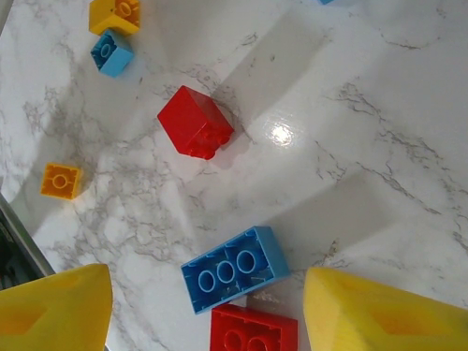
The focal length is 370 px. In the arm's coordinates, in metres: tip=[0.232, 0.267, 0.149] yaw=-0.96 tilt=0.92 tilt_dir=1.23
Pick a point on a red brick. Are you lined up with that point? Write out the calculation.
Red brick: pixel (253, 340)
Where the gripper would land if lowered vertically: (362, 264)
Gap right in the picture ≈ -0.058 m
Gap up in the picture ≈ -0.041 m
Picture right, in the arm's axes = (cos(yaw), sin(yaw)) = (cos(-0.96), sin(-0.96)) = (0.574, -0.819)
Picture up, in the arm's axes = (-sin(yaw), cos(yaw)) = (0.819, 0.574)
Move = gap right × picture right + gap up × picture up = -0.058 × (0.574, -0.819) + (-0.041) × (0.819, 0.574) = (-0.067, 0.024) m
New position = tip + move = (0.232, 0.267) + (-0.067, 0.024) = (0.165, 0.291) m
Distance to move = √((-0.067)² + 0.024²) = 0.071 m
Lined up (within 0.02 m)? 0.071 ≥ 0.02, so no
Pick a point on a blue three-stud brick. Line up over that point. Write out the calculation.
Blue three-stud brick: pixel (234, 270)
Where the gripper would land if lowered vertically: (362, 264)
Gap right in the picture ≈ -0.068 m
Gap up in the picture ≈ -0.004 m
Picture right, in the arm's axes = (cos(yaw), sin(yaw)) = (cos(-0.96), sin(-0.96)) = (0.574, -0.819)
Picture up, in the arm's axes = (-sin(yaw), cos(yaw)) = (0.819, 0.574)
Move = gap right × picture right + gap up × picture up = -0.068 × (0.574, -0.819) + (-0.004) × (0.819, 0.574) = (-0.042, 0.053) m
New position = tip + move = (0.232, 0.267) + (-0.042, 0.053) = (0.190, 0.320) m
Distance to move = √((-0.042)² + 0.053²) = 0.068 m
Already lined up (within 0.02 m)? 0.068 ≥ 0.02, so no
